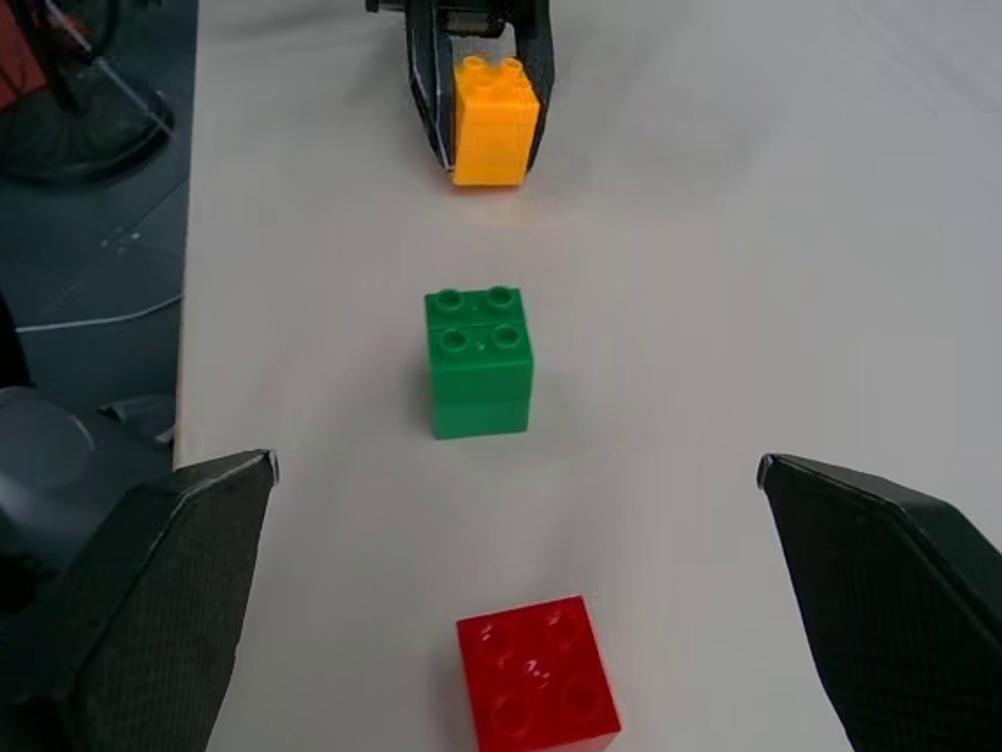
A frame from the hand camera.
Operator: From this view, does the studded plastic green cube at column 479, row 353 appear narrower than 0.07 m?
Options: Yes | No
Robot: Yes
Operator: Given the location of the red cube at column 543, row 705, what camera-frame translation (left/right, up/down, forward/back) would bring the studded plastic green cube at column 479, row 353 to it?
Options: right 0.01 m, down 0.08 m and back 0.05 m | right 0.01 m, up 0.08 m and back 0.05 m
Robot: right 0.01 m, down 0.08 m and back 0.05 m
